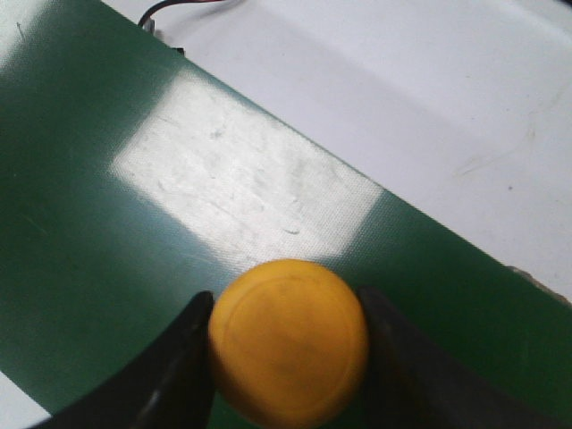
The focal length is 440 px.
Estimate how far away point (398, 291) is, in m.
0.17
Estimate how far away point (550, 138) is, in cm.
25.2
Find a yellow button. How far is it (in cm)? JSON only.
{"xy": [289, 332], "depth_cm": 9.2}
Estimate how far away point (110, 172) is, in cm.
18.7
